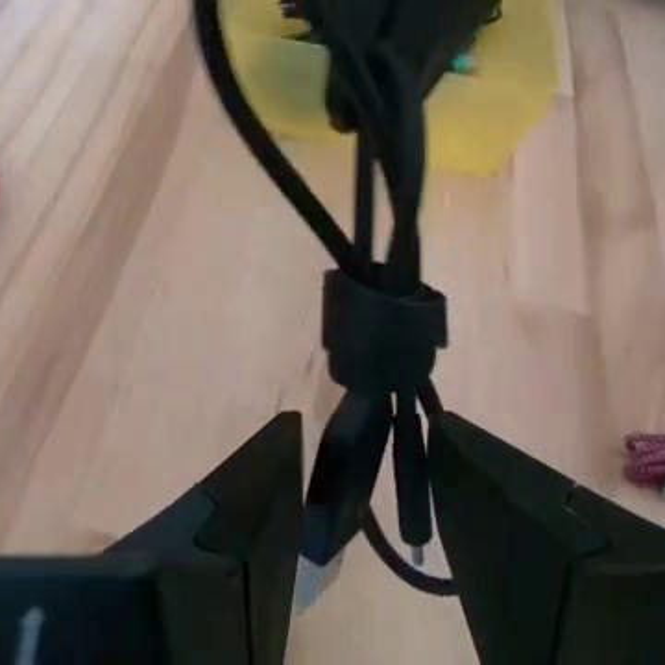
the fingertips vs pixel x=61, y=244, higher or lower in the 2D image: lower
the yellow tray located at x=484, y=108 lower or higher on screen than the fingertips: higher
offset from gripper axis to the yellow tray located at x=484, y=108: right 8.1 cm; up 6.3 cm
